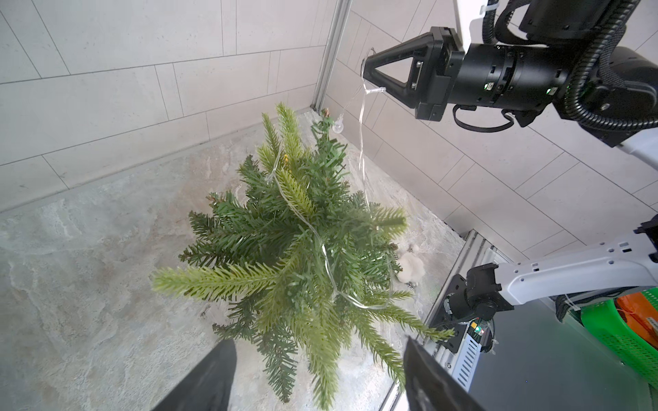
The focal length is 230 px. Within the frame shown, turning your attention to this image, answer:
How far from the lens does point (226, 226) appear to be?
236mm

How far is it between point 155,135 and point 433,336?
697 millimetres

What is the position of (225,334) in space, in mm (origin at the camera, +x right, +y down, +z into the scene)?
(-105, 123, 256)

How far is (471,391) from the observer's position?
471 mm

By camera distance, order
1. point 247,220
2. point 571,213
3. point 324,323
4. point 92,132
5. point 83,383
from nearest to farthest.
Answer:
point 324,323, point 247,220, point 83,383, point 92,132, point 571,213

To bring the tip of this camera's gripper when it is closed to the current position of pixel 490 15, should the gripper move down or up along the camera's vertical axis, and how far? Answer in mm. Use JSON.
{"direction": "up", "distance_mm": 246}

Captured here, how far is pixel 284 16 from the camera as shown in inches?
23.70

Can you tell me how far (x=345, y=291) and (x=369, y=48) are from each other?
773 mm

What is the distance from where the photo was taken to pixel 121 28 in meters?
0.410

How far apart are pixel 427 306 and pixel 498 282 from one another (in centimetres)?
16.4

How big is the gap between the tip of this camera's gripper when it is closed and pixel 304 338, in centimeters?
8.1

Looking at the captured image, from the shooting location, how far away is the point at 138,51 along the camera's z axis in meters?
0.448

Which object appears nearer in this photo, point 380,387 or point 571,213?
point 380,387

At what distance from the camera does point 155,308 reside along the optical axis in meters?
0.404

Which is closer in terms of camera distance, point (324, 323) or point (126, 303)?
point (324, 323)

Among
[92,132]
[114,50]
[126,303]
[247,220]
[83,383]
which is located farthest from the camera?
[92,132]

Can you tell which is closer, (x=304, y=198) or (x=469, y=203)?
(x=304, y=198)

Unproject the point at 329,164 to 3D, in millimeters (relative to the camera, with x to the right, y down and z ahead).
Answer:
(8, -38, 180)

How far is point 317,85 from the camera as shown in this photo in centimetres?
87.9

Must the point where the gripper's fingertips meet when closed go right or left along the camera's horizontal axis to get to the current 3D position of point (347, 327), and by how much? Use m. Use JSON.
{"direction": "right", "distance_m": 0.026}

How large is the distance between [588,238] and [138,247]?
105.1 centimetres

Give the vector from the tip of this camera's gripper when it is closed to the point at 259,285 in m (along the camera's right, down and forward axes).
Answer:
(-0.043, -0.004, 0.069)

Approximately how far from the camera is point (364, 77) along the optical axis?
307 mm

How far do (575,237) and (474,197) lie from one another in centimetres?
24.5

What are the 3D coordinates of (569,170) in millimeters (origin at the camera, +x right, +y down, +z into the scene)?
(599, -103, 550)

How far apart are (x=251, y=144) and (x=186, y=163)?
187 mm

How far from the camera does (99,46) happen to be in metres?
0.406
